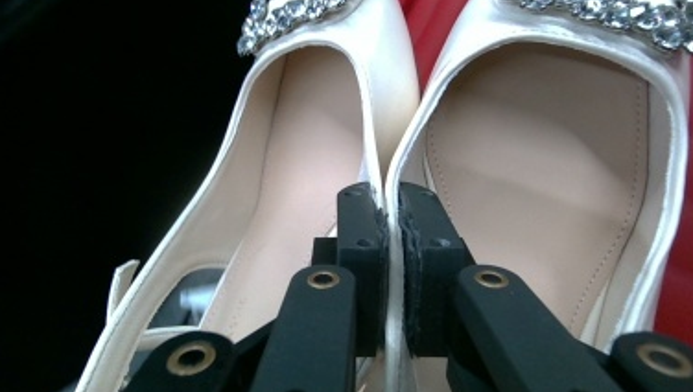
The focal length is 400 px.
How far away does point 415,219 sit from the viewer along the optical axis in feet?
0.278

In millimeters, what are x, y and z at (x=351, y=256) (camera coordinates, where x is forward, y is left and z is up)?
(76, -1, -12)

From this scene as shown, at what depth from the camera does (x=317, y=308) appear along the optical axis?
2.49 inches

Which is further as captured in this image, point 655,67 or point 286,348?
point 655,67

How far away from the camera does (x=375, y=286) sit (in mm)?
78

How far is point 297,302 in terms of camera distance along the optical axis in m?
0.065

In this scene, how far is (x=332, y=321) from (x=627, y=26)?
0.104 meters

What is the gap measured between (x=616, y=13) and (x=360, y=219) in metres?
0.084

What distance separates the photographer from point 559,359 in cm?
5.1

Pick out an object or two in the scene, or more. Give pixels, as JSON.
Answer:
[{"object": "cream shoes", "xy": [552, 159]}]

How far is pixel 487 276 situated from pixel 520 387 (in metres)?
0.024

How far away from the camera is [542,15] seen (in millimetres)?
111

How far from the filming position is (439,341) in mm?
79

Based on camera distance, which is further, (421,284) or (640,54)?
(640,54)

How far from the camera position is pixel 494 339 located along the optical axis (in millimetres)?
55

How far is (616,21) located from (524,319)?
8.7 cm

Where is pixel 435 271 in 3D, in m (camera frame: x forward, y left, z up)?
(0.075, -0.017, -0.014)
